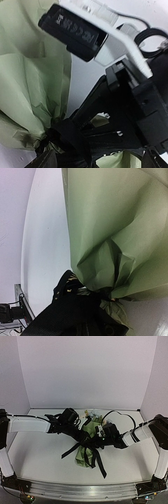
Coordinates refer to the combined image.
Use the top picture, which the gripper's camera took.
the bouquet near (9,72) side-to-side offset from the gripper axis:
Left: 10 cm.
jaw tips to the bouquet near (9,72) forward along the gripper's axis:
7 cm.
